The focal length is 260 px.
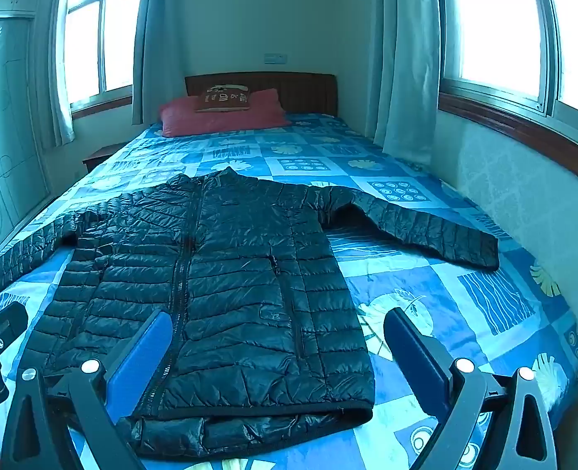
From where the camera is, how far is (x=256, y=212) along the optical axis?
1.868 ft

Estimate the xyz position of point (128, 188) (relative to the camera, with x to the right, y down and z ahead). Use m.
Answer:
(-0.531, -0.158, 0.723)

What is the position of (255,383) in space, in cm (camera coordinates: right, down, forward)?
(-3.3, 14.8, 22.4)

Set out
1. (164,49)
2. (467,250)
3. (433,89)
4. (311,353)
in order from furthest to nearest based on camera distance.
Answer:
(164,49) → (433,89) → (467,250) → (311,353)

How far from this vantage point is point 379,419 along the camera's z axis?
0.21 m

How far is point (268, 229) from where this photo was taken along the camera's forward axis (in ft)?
1.69

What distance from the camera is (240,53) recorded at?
1582mm

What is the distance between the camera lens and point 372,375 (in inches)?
9.82

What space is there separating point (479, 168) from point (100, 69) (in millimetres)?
2732

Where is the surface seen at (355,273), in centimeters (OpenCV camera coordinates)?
(11.5, 6.5, 43.0)

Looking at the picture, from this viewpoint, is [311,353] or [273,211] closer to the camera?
[311,353]

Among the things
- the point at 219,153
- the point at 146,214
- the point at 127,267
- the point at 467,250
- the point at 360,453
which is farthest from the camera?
the point at 219,153

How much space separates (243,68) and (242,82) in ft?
0.44

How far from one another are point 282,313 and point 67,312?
352 millimetres

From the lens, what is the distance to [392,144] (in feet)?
2.85

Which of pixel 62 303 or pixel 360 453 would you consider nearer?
pixel 360 453

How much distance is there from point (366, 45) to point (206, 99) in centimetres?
106.5

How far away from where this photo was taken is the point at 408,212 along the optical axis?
1.951ft

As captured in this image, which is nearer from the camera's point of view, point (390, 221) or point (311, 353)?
point (311, 353)

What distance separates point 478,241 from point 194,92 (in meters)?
1.97

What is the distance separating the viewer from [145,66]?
1367mm

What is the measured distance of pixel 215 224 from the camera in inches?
20.66

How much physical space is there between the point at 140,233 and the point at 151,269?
13.1cm
